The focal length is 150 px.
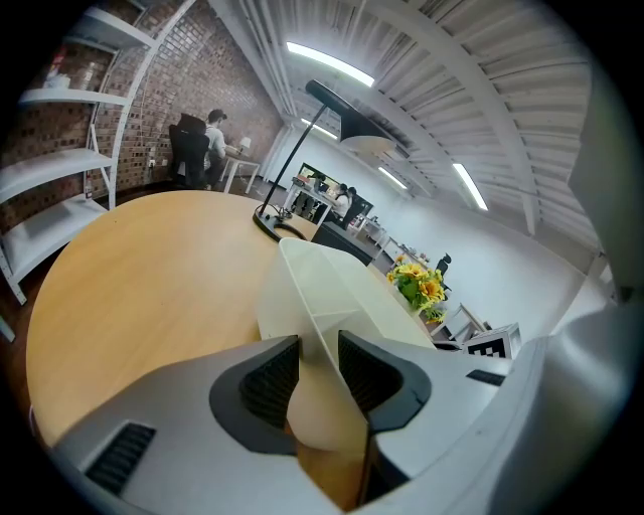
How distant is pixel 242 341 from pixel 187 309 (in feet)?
0.289

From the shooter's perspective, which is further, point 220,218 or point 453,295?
point 453,295

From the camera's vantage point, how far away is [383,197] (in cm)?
535.9

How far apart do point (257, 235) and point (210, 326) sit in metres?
0.299

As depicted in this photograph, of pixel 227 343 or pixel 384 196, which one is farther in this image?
pixel 384 196

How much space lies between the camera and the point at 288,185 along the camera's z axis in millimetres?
5295

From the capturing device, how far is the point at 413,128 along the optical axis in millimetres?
2136

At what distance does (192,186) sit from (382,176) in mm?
5554

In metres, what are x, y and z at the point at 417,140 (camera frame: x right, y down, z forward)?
(1.841, -2.238, 2.257)

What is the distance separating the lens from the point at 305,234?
0.623 m

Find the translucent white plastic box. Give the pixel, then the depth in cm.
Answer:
(337,293), 19.7 cm

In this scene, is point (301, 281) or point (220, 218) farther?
point (220, 218)

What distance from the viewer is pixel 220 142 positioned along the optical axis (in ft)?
4.641

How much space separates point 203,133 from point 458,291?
201.11 inches

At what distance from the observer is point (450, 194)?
3588 mm

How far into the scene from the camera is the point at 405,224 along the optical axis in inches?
191.28

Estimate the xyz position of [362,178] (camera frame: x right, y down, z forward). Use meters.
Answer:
(1.471, -2.803, 5.123)

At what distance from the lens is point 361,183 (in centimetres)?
519.5
